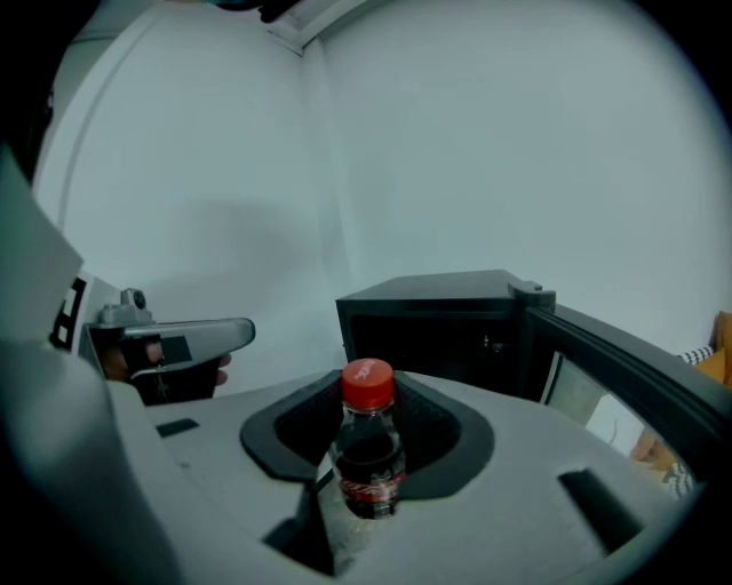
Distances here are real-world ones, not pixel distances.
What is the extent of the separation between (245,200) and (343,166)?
428 mm

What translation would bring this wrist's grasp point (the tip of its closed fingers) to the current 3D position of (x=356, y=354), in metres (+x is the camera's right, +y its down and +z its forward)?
(-0.020, 0.103, 0.286)

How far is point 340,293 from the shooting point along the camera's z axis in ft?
2.420

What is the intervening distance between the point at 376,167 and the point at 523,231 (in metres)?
0.560

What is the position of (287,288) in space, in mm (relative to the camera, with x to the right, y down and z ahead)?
(-304, -1, 623)

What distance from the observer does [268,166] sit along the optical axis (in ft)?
1.808

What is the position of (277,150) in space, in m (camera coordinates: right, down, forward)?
(-0.389, -0.599, 0.575)

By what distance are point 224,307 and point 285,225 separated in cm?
37.5

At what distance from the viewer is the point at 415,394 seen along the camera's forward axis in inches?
3.01

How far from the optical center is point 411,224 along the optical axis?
0.575 meters

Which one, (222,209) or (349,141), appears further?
(349,141)

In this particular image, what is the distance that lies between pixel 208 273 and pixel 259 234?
217mm

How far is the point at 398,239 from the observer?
0.606 meters

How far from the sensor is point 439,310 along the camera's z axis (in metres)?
0.268

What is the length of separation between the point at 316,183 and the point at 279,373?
0.822m

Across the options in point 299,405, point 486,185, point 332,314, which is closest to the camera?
point 299,405

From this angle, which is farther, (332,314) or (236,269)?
(332,314)

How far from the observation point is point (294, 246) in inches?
25.61

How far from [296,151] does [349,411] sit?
0.964 meters

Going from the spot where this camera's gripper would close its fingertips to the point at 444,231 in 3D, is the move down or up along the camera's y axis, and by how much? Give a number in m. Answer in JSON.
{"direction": "up", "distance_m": 0.243}

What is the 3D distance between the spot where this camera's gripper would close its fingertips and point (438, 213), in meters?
0.570

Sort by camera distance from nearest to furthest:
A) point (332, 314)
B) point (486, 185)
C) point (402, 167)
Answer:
point (486, 185) < point (402, 167) < point (332, 314)

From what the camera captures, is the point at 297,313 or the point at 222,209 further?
the point at 297,313

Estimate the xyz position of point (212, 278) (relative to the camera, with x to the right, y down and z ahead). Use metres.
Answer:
(-0.467, -0.032, 0.416)

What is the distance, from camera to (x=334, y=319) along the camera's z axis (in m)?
0.786

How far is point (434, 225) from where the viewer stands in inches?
21.18

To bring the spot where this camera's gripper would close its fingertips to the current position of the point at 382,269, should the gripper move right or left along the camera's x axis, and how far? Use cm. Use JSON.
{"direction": "right", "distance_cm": 6.5}
